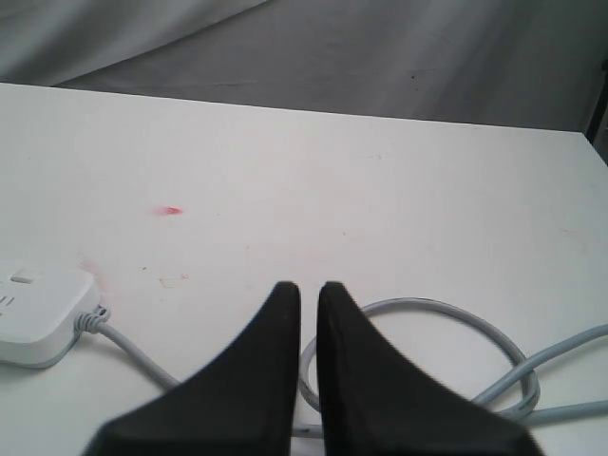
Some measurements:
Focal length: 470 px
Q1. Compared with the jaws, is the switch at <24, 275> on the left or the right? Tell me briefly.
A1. Confirmed: left.

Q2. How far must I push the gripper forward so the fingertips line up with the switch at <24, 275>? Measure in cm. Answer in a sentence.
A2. It's 20.2 centimeters.

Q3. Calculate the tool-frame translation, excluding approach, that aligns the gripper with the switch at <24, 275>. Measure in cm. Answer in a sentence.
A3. You'd move 19.9 centimeters left and 9.0 centimeters down.

